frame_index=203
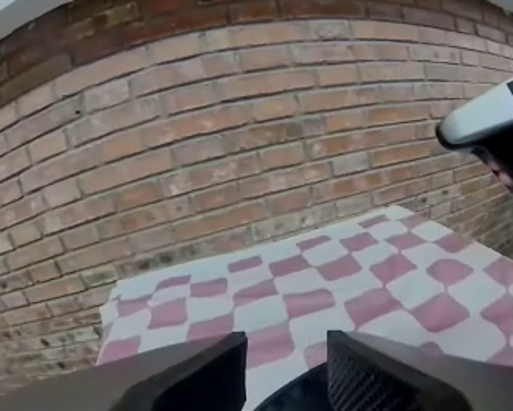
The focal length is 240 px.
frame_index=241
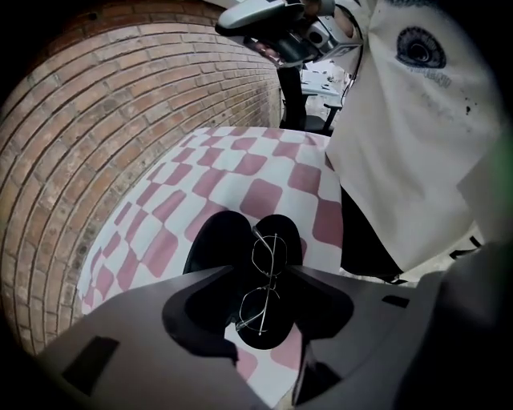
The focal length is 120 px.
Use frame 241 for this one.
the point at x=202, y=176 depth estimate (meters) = 0.286
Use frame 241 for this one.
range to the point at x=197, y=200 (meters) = 0.243
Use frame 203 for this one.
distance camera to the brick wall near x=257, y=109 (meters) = 0.538
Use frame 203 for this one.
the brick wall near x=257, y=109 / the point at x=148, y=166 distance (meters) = 0.282
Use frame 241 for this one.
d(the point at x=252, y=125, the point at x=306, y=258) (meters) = 1.143
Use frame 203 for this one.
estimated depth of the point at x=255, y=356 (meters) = 0.312
